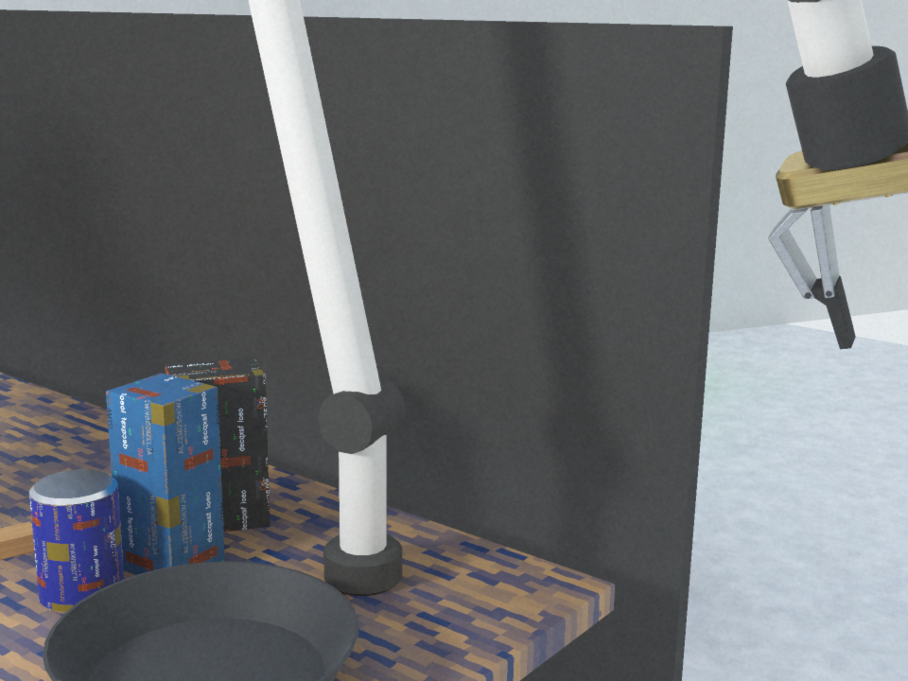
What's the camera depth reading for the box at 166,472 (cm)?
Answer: 103.8 cm
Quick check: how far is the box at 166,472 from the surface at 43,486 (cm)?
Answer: 10.4 cm
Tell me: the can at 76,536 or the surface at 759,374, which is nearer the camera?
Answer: the can at 76,536
